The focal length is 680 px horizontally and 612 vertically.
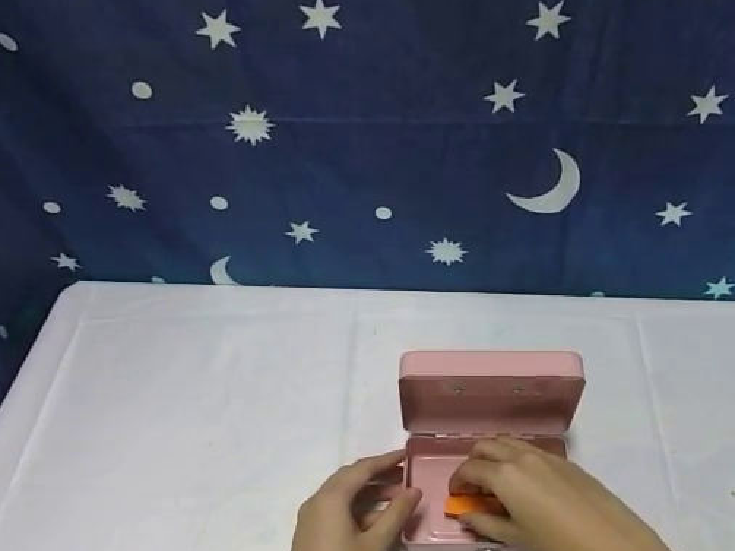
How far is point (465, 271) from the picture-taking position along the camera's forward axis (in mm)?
647

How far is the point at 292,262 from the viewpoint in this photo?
26.07 inches

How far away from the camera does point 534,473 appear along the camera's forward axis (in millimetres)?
408

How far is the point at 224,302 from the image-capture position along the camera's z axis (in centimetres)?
68.1

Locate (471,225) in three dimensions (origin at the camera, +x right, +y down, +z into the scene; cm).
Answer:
(9.2, -4.8, 61.0)

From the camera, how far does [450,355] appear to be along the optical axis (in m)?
0.46

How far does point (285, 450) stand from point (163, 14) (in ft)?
1.18

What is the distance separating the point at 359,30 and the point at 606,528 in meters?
0.39

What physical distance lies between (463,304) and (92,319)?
1.168 ft

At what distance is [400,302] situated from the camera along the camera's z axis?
0.66 m

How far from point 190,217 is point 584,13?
1.193ft

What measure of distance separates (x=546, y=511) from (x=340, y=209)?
1.126 ft

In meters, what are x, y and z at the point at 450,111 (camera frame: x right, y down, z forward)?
(0.063, -0.134, 0.531)

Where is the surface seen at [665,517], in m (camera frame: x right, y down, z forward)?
(0.226, 0.202, 0.480)

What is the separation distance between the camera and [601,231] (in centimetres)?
60.5

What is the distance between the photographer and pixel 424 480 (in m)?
0.51

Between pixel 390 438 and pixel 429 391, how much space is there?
2.51 inches

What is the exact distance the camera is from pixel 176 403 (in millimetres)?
596
